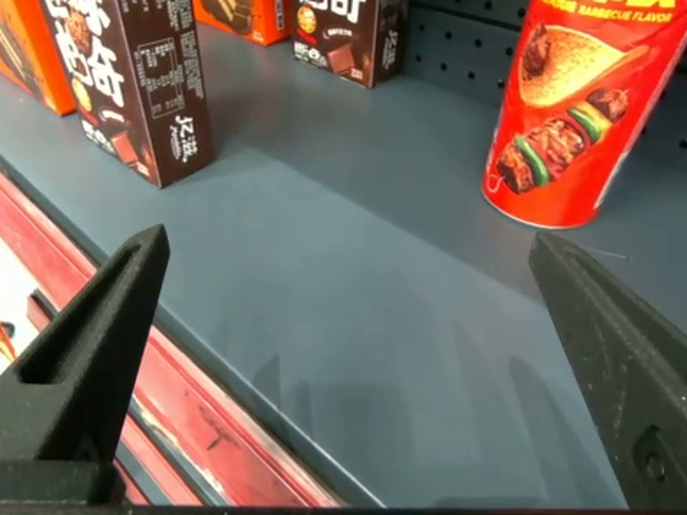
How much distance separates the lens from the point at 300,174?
33.2cm

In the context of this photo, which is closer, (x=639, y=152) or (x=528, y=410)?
(x=528, y=410)

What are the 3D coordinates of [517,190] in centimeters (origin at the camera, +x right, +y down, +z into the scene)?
(10.4, -4.0, 28.8)

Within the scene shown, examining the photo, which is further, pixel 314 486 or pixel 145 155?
pixel 145 155

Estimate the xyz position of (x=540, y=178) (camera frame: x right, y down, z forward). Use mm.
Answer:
(112, -45, 275)

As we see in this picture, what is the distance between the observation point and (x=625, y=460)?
0.292ft

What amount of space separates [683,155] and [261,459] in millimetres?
328

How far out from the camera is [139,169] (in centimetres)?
31.4

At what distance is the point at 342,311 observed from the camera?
24.9 centimetres

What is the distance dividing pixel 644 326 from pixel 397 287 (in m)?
0.172

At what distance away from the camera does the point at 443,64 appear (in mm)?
410

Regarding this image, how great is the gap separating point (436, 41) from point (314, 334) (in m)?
0.291

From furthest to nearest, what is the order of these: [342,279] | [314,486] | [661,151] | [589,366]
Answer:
[661,151]
[342,279]
[314,486]
[589,366]

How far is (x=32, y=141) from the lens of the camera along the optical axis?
345 mm

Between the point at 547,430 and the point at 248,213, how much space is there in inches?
7.97

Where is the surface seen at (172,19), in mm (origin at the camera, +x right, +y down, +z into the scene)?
(-97, -136, 265)

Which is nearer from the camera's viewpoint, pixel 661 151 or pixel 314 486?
pixel 314 486

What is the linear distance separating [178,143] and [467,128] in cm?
22.0

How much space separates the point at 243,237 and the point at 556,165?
182 mm

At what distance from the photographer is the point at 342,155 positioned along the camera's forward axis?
13.80 inches

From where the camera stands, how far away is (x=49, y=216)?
0.302 meters

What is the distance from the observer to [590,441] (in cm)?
19.6

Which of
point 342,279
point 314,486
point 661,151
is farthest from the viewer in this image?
point 661,151
